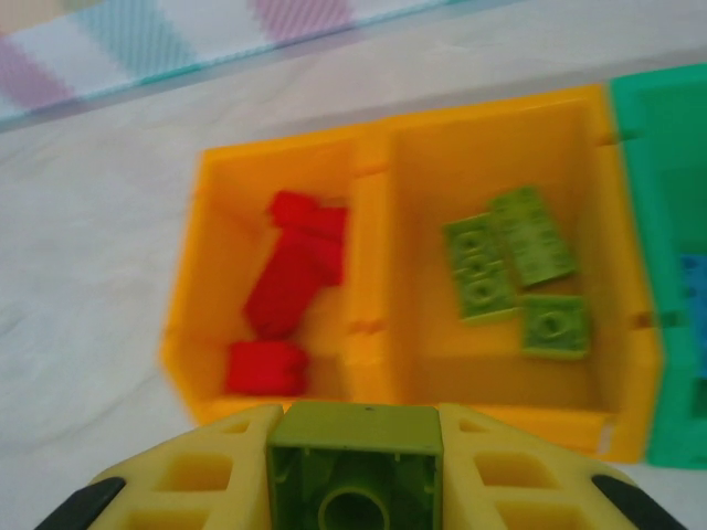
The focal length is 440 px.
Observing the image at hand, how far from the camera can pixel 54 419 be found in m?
0.349

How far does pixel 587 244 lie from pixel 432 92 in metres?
0.178

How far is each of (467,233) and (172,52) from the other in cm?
37.5

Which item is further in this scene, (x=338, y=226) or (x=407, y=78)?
(x=407, y=78)

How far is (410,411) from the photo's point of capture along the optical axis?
8.1 cm

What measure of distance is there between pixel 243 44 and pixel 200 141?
0.118 metres

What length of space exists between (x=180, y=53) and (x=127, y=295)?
10.32 inches

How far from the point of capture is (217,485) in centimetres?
6.6

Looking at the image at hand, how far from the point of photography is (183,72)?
46.4cm

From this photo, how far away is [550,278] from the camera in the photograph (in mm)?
251

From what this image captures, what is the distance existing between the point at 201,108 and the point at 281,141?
0.199 meters

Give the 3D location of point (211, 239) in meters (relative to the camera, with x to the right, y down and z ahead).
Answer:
(-0.088, -0.018, 0.278)

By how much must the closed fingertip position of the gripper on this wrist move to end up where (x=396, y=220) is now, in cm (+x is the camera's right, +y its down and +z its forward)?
(2.4, -6.0, 14.4)

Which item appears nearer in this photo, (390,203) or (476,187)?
(390,203)

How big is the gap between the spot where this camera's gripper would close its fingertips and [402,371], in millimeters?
143

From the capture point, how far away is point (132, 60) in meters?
0.462

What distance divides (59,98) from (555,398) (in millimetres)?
606

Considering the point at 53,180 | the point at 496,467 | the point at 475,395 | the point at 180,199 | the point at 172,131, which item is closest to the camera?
the point at 496,467

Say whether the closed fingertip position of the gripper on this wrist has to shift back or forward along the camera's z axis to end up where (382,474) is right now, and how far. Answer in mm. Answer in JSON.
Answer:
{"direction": "back", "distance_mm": 21}

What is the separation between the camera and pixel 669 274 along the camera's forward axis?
175 millimetres

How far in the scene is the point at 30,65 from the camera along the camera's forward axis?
47.2cm

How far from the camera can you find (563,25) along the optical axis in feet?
1.067

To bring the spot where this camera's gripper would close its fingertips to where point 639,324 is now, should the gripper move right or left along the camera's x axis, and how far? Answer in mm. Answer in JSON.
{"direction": "right", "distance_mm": 117}

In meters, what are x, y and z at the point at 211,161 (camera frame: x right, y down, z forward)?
(-0.089, -0.068, 0.281)

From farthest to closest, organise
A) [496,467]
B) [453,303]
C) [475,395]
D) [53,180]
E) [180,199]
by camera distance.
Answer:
[53,180], [180,199], [453,303], [475,395], [496,467]

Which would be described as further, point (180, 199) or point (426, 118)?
point (180, 199)

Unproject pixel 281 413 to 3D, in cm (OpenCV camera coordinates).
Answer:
(-1.3, 2.9, 8.5)
